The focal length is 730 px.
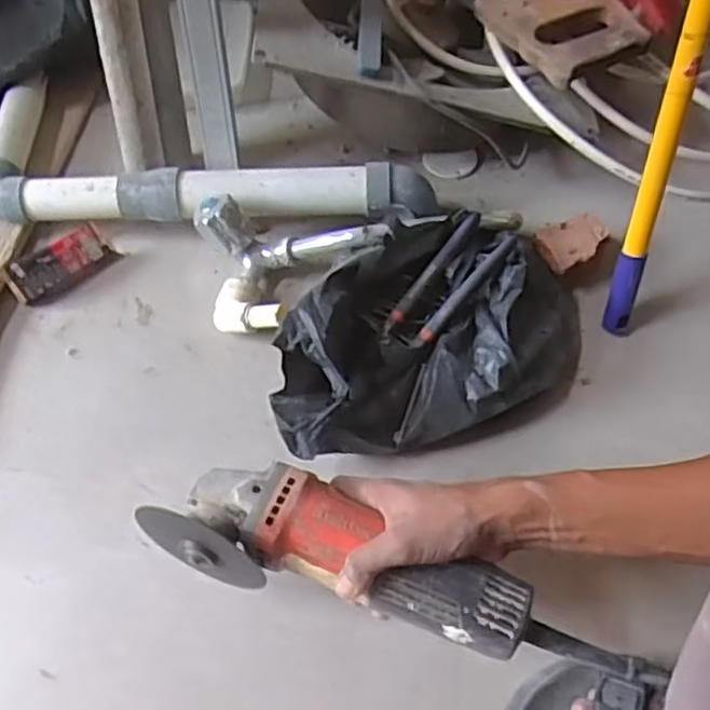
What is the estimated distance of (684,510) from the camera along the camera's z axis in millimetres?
444

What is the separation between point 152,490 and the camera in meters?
0.64

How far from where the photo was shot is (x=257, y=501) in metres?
0.50

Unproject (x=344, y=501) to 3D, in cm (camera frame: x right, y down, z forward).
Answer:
(-0.7, 10.3, 51.1)

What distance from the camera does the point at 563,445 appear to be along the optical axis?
0.67 meters

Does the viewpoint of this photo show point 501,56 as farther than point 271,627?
Yes

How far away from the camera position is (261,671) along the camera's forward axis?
0.57m

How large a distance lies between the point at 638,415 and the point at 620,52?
0.35 metres

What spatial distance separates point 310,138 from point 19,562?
0.54 m

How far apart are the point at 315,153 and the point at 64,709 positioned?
61.4 cm

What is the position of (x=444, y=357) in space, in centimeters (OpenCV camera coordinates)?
(7.7, 0.2, 63.0)

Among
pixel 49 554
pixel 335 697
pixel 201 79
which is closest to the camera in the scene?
pixel 335 697

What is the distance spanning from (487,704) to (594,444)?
25.1 centimetres

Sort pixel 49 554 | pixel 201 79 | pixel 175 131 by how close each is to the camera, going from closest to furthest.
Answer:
pixel 49 554 → pixel 201 79 → pixel 175 131

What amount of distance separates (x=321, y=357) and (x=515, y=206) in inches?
13.63

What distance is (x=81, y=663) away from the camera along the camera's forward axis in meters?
0.57

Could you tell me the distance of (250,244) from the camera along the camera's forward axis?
73.3 cm

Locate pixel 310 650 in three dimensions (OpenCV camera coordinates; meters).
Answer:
(-0.035, 0.232, 0.570)

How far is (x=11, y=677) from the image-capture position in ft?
1.86

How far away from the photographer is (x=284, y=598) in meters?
0.59

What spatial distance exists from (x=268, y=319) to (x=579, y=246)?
0.31 meters

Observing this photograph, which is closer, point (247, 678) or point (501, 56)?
point (247, 678)
